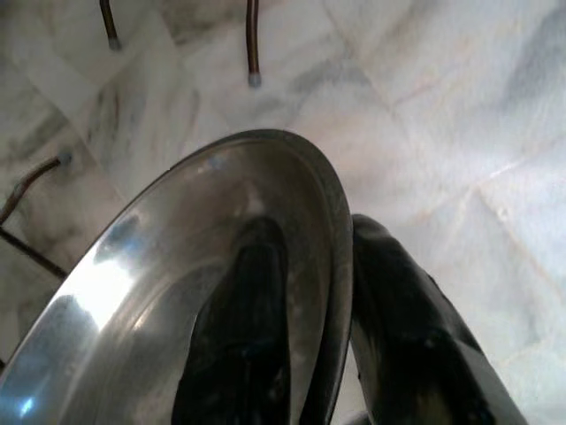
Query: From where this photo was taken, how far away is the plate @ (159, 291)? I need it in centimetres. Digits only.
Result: 18.0
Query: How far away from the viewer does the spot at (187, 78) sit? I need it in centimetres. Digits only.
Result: 82.0
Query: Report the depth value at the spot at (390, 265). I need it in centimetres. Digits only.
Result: 7.0
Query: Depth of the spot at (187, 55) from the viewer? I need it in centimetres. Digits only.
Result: 82.0
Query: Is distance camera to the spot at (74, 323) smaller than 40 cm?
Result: yes
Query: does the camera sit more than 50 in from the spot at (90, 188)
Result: no
